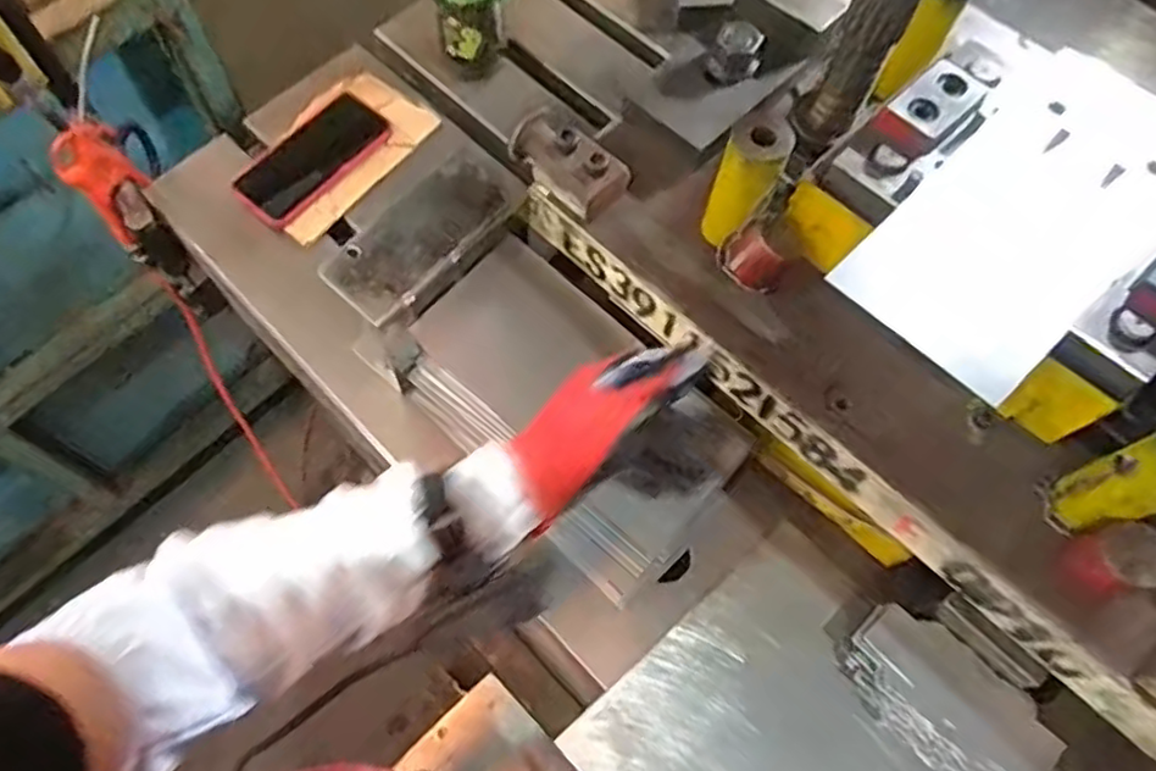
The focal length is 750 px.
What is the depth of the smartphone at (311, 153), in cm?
75.2
